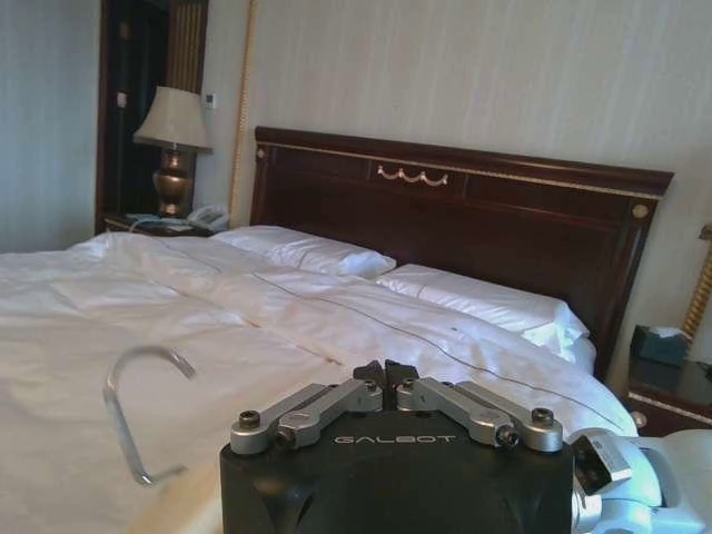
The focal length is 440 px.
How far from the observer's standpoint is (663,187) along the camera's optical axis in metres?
1.496

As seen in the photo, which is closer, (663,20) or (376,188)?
(663,20)

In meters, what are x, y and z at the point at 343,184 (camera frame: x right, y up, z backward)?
(-0.075, 0.441, -2.181)

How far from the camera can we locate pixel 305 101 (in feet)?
7.580

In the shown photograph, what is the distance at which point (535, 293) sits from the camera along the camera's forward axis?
1.771m

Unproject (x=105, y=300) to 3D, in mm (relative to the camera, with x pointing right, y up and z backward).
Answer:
(-667, -74, -1148)

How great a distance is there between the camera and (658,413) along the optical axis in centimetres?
116.8

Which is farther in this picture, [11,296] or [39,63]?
[39,63]

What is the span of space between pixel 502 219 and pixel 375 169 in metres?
0.640

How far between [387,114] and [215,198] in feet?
4.135

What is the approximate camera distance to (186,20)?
268.6 cm

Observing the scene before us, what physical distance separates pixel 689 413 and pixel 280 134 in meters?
2.067

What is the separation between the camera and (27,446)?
585 millimetres

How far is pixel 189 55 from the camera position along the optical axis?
8.870 ft

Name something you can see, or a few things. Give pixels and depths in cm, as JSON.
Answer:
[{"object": "silver hook", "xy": [121, 427], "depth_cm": 66.8}]

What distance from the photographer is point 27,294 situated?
1.093 metres

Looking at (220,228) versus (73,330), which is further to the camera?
(220,228)

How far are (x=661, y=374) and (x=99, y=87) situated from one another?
3.857m
